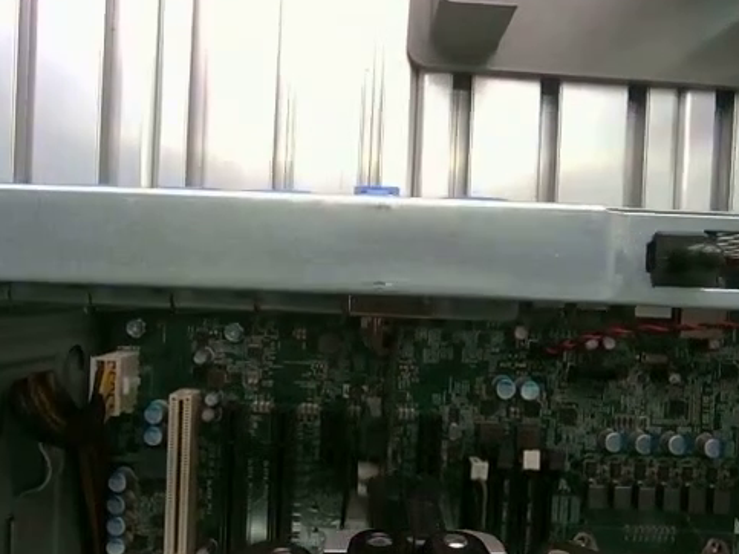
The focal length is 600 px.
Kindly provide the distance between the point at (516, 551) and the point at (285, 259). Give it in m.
0.200 m
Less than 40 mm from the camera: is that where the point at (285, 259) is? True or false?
false
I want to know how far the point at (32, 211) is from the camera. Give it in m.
0.101 m
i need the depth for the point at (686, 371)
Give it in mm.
251 mm
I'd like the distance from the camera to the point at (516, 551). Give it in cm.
24.5 cm
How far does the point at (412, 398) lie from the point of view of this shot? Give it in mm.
250 mm
